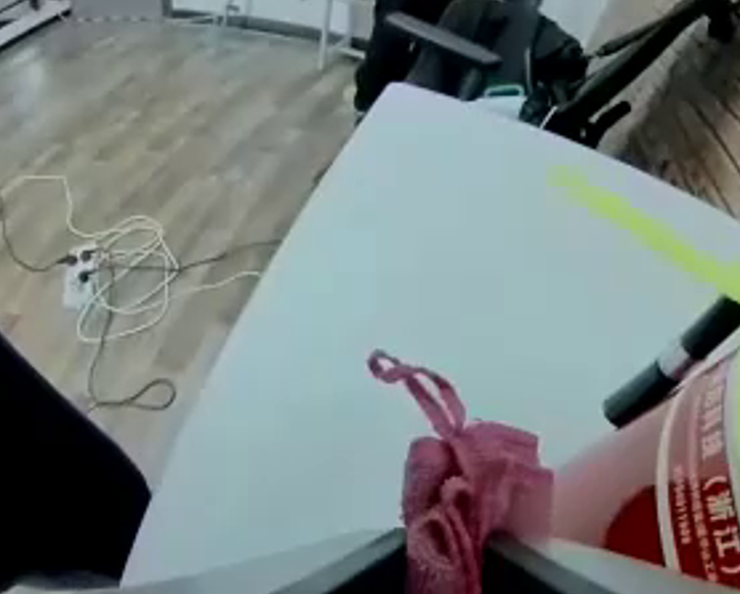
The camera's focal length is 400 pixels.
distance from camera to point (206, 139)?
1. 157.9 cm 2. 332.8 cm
1
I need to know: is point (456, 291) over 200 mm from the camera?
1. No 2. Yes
2
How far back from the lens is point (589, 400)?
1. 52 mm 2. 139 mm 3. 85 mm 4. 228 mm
4
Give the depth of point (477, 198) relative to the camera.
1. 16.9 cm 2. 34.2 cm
2
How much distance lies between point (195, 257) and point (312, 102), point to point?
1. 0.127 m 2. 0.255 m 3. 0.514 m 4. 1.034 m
4
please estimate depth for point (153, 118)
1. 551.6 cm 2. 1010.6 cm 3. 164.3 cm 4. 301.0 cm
3
